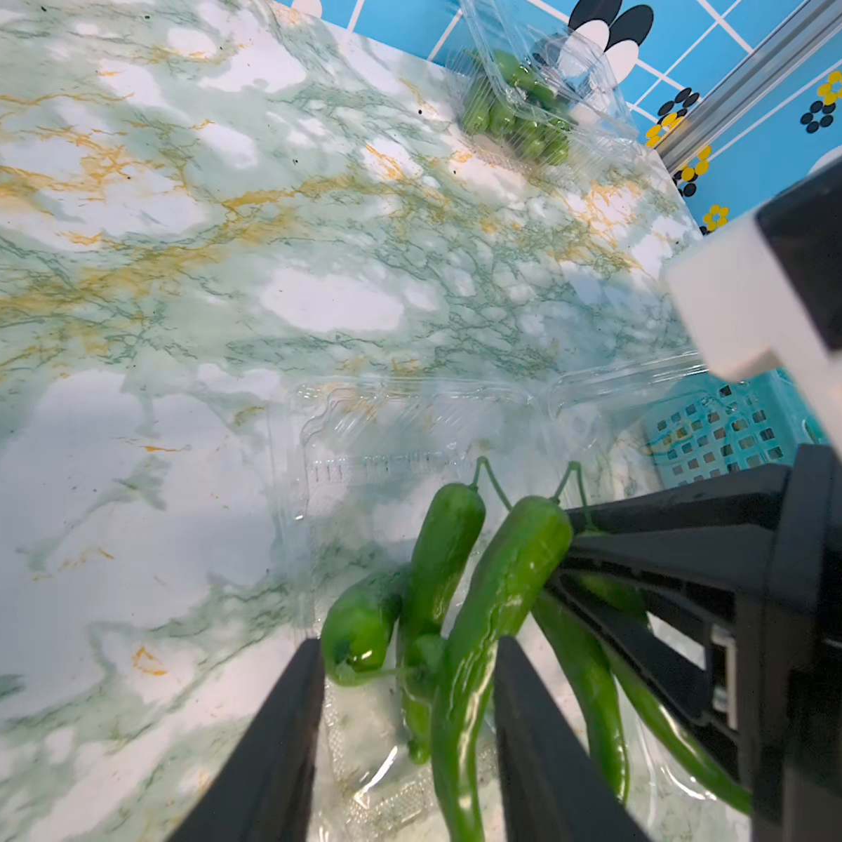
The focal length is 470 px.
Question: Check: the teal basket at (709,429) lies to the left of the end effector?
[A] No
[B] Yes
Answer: [A] No

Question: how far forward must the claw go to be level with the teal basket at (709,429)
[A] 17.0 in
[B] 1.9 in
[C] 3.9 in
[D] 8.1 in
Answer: [D] 8.1 in

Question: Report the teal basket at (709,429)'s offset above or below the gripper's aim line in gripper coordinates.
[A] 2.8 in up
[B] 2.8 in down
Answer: [B] 2.8 in down

